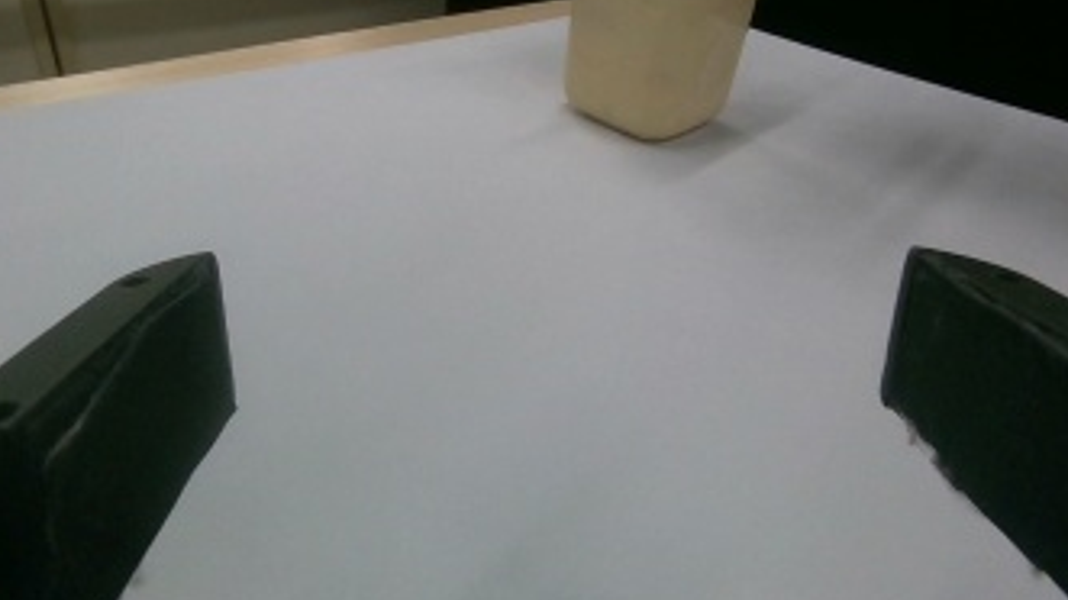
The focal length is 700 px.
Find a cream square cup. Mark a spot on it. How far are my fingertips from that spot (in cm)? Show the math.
Where the fingertips would meet: pixel (552, 273), depth: about 11.2 cm
Cream square cup: pixel (666, 24), depth: about 35.9 cm
Ahead = object depth - fingertip depth = 35.9 - 11.2 = 24.7 cm
Right of the fingertips: about 8.3 cm
Down from the fingertips: about -11.4 cm
Straight-line distance = sqrt(ahead^2 + right^2 + down^2) = sqrt(24.7^2 + 8.3^2 + (-11.4)^2) = 28.4 cm
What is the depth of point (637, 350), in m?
0.248
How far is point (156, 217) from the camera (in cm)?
29.2
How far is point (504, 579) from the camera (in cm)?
17.1
